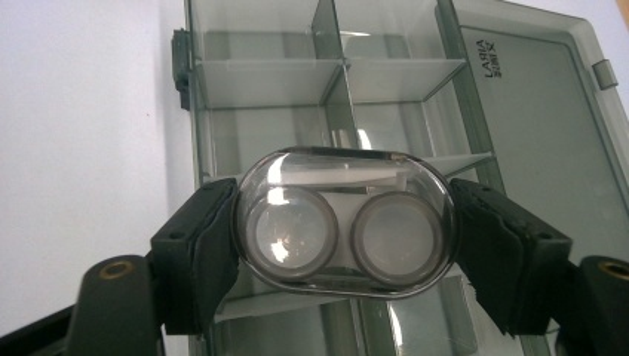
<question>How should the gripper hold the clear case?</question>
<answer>Gently, by its rounded ends</answer>
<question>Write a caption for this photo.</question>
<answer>A robot gripper holds a small clear case above an open compartment box.</answer>
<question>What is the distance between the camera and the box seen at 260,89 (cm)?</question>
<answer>15.3 centimetres</answer>
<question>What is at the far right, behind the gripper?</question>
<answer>It is the open, translucent grey lid of a divided plastic box.</answer>
